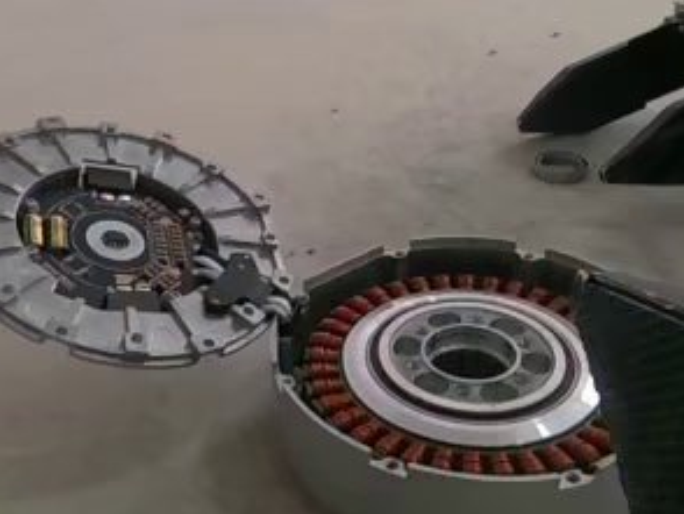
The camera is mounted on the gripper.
Query: How far back from the lens is the spot at pixel x=568, y=394 in m? Round it. Answer in JSON.
Result: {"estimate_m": 0.21}
Query: Now find how far the spot at pixel x=526, y=317 is from the spot at pixel x=529, y=170. Measure in m. Round it. Answer in JSON.
Result: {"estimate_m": 0.14}
Query: If I'm looking through this camera, how far away is the spot at pixel x=526, y=317 in m? Round it. Answer in JSON.
Result: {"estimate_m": 0.23}
Query: Between the spot at pixel x=347, y=317 and the spot at pixel x=50, y=270, what's the distance in m? Round it. Answer in JSON.
Result: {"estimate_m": 0.07}
Query: Let me know the depth of the spot at pixel x=50, y=270. Measure in m. Round it. Answer in JSON.
Result: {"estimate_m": 0.21}
